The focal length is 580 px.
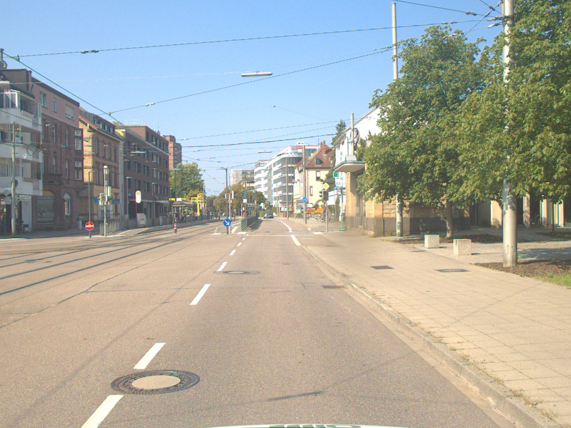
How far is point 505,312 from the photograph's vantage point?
8190 mm

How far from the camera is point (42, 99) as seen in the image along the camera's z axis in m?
59.3

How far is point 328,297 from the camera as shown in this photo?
1109cm

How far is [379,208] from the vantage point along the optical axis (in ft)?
108

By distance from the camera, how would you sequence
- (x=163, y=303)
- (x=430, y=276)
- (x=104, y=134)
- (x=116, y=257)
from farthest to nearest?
(x=104, y=134) → (x=116, y=257) → (x=430, y=276) → (x=163, y=303)

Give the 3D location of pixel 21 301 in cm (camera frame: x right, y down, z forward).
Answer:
(-510, 161, 1116)

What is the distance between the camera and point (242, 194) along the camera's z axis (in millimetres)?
53205

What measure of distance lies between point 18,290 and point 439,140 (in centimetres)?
1736

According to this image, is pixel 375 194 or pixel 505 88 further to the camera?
pixel 375 194

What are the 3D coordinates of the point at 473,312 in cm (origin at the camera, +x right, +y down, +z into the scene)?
(272, 137, 836)

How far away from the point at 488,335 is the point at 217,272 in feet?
31.9

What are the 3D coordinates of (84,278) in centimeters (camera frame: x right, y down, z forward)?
(-530, 161, 1517)

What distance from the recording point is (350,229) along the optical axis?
41.6m

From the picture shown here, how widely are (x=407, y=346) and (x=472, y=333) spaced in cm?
87

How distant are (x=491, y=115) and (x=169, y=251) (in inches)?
602

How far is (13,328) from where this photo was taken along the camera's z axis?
27.8 feet

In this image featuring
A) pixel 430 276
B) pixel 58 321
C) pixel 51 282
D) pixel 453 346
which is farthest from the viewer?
pixel 51 282

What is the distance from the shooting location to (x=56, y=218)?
193 feet

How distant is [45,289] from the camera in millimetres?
12923

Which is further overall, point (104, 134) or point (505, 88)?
point (104, 134)

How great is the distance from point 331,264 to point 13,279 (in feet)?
28.7

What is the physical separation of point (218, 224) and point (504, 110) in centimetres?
3030

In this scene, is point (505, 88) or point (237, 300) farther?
point (505, 88)
